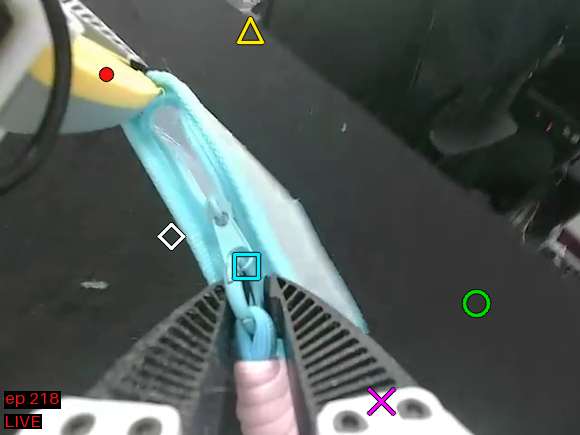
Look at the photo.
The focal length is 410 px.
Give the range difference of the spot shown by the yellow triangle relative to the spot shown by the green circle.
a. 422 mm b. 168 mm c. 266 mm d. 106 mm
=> b.
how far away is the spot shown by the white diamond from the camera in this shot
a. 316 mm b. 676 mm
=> a.
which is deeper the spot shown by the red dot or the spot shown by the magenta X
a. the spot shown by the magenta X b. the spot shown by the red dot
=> b.
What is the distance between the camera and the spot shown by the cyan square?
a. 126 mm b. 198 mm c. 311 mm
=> a.
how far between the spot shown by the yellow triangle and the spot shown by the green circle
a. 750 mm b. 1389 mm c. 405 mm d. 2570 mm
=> c.
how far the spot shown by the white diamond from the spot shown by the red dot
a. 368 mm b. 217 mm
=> b.
